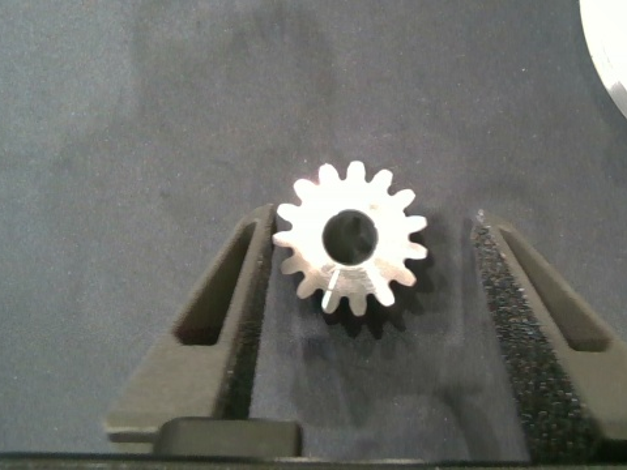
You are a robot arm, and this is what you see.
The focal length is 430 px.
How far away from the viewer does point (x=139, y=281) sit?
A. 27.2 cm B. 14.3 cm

B

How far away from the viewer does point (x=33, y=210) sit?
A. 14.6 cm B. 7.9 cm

A

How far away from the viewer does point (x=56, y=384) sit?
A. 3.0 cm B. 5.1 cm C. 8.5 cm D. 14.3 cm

D

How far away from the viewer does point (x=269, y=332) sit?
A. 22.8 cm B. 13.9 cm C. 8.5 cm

B

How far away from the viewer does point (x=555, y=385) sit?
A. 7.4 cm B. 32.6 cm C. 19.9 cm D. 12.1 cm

A

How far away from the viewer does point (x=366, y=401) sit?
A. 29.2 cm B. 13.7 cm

B

